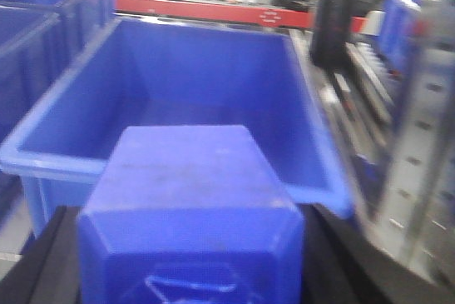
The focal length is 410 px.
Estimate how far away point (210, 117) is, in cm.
81.1
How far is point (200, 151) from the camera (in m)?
0.10
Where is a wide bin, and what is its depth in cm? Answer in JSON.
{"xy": [82, 7], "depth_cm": 92.5}
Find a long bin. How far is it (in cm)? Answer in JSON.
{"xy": [145, 73], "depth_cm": 84.3}
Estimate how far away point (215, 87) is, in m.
0.84
